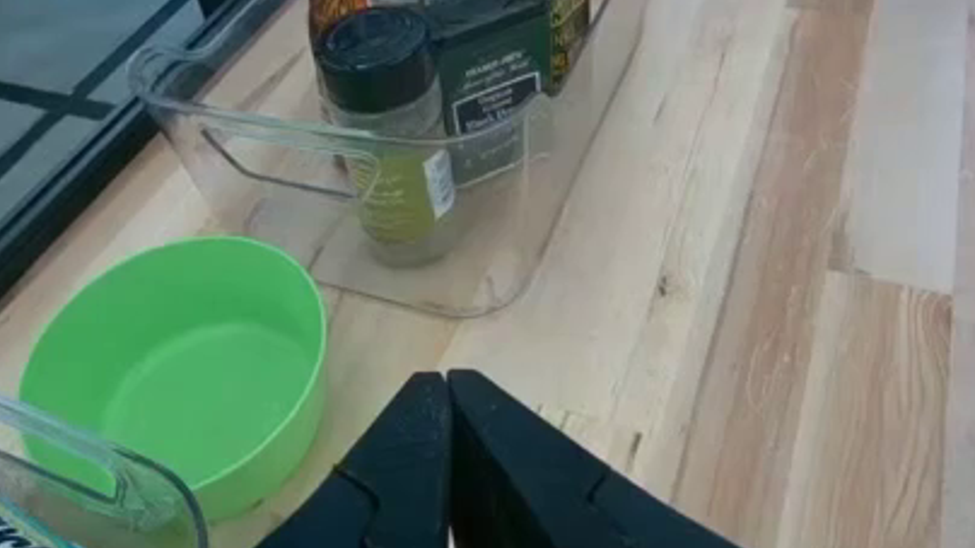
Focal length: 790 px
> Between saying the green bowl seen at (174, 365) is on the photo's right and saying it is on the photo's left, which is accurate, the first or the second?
The second.
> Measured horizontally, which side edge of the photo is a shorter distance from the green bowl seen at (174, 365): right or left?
Left.
